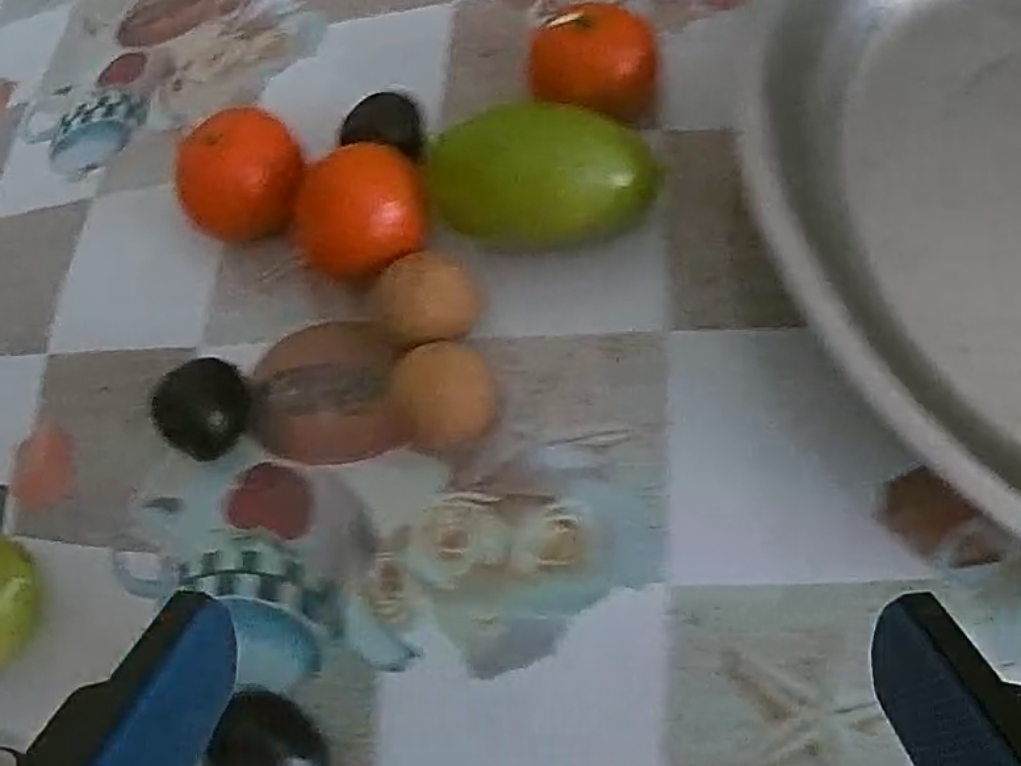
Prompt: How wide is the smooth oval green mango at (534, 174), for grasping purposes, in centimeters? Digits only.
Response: 3.6

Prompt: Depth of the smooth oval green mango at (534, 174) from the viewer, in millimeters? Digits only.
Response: 189

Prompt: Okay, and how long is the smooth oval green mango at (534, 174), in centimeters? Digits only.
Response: 5.8

